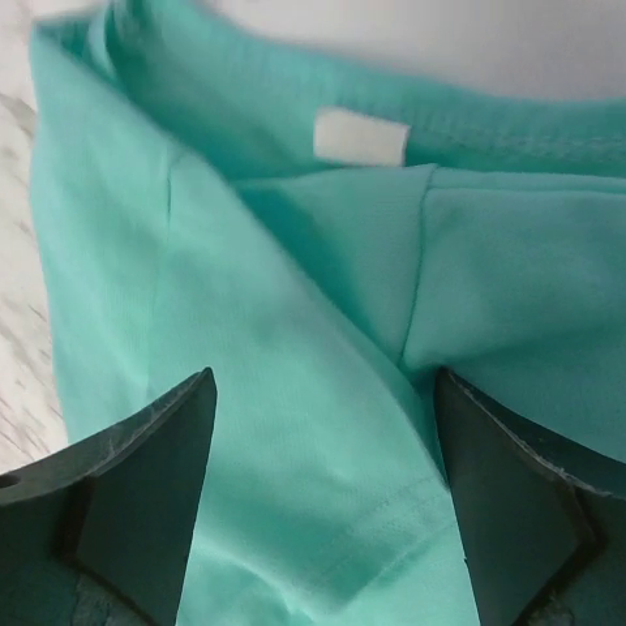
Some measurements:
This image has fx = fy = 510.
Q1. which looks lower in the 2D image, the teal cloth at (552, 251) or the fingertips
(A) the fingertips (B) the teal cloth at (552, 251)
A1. A

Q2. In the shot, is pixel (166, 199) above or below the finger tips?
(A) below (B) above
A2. B

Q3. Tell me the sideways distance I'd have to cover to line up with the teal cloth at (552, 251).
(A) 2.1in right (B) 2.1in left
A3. A

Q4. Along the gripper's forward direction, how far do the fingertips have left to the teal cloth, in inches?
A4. 0.2in

